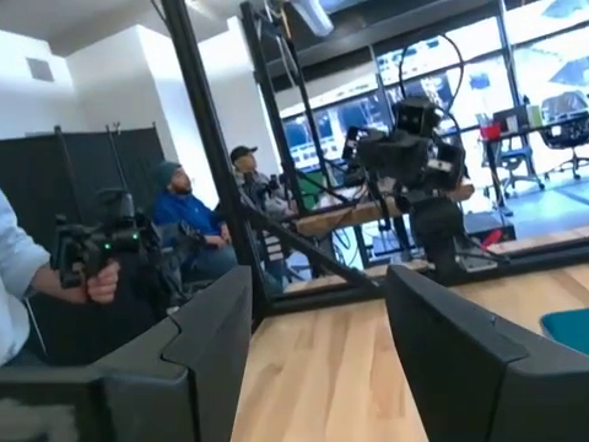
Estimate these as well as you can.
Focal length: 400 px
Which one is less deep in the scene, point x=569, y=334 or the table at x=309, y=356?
Point x=569, y=334
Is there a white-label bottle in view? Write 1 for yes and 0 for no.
0
